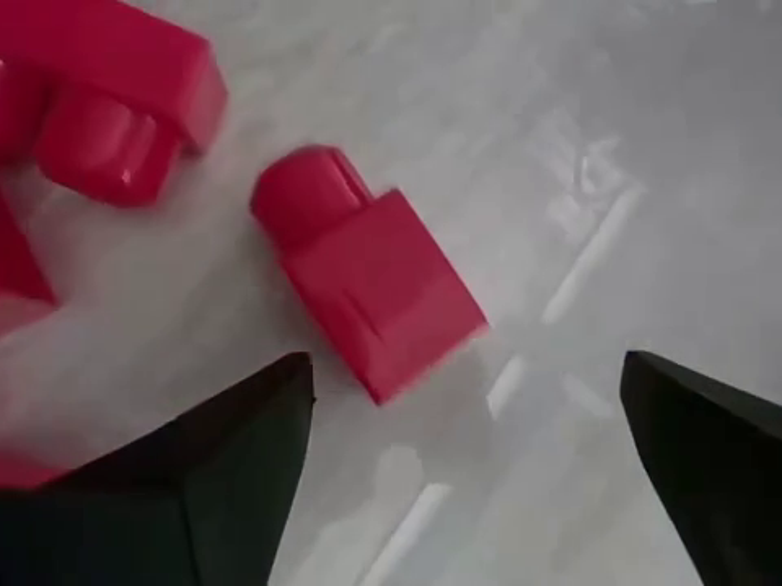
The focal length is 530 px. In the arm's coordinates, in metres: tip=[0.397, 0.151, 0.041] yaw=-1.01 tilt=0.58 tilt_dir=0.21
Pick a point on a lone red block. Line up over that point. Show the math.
Lone red block: at (369, 267)
Going straight down, the gripper lands at: (423, 385)
Gap right in the image ≈ -0.020 m
Gap up in the image ≈ 0.024 m
Image right, in the arm's axes = (cos(yaw), sin(yaw)) = (cos(-1.01), sin(-1.01)) = (0.532, -0.847)
Image up, in the arm's axes = (-sin(yaw), cos(yaw)) = (0.847, 0.532)
Move = gap right * image right + gap up * image up = -0.020 * (0.532, -0.847) + 0.024 * (0.847, 0.532) = (0.010, 0.030) m
New position = tip + move = (0.397, 0.151) + (0.010, 0.030) = (0.407, 0.181) m
Length of the move = sqrt(0.010^2 + 0.030^2) = 0.032 m
Lined up before the move (within 0.02 m)? 0.032 >= 0.02, so no
